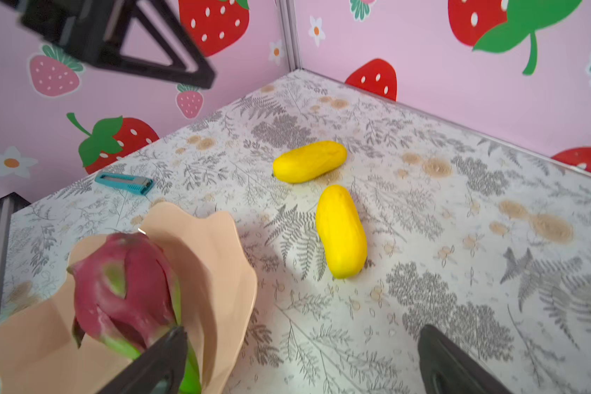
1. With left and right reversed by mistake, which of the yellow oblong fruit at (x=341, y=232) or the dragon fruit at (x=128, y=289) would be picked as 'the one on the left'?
The yellow oblong fruit
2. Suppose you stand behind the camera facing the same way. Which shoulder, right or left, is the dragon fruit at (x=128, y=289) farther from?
Right
